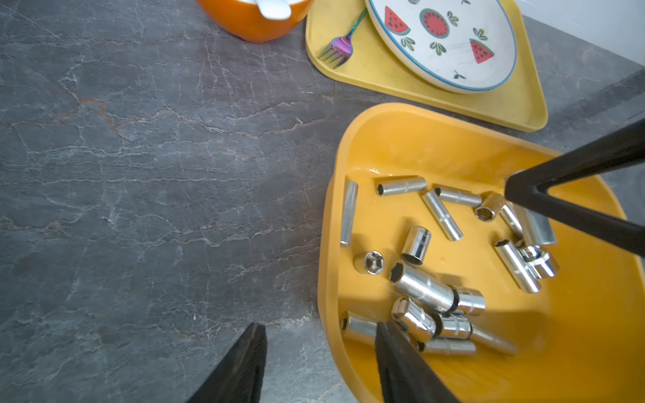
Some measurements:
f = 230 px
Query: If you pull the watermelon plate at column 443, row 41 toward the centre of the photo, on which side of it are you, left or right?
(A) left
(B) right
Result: A
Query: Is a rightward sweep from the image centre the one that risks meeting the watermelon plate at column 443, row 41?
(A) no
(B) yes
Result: B
